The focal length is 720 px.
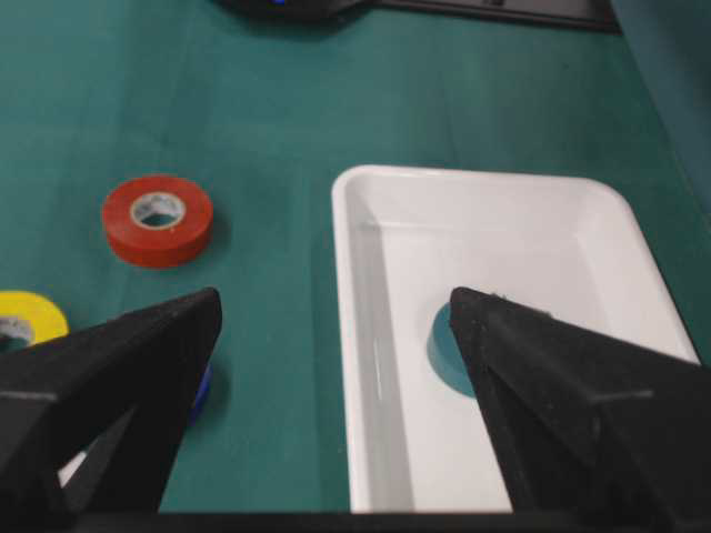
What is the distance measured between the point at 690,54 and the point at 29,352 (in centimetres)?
67.2

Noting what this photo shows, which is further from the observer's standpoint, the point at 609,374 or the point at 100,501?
the point at 100,501

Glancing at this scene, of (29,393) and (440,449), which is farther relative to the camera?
(440,449)

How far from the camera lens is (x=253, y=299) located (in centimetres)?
47.3

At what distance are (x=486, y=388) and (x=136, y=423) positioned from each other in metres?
0.064

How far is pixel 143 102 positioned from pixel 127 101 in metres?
0.013

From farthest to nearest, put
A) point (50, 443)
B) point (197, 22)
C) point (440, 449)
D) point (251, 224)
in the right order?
point (197, 22) → point (251, 224) → point (440, 449) → point (50, 443)

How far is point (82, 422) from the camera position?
92 millimetres

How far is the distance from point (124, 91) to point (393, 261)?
0.272 meters

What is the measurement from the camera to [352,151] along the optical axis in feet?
1.923

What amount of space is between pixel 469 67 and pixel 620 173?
180 mm

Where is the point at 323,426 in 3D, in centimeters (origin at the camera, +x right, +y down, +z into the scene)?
(-1.7, 8.7, 42.0)

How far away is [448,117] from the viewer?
637 millimetres

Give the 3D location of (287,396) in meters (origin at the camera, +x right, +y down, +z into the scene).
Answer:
(-0.039, 0.071, 0.429)

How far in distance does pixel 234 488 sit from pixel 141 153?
279 millimetres

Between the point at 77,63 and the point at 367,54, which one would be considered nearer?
the point at 77,63

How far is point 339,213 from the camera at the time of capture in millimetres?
473

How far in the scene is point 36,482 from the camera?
8.1cm

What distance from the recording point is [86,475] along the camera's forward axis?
0.391 ft

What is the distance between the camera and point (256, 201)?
0.532m

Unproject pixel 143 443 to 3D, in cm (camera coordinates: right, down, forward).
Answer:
(-3.6, 2.9, 12.4)

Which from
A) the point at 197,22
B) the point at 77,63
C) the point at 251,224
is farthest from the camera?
the point at 197,22

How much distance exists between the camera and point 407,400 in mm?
438
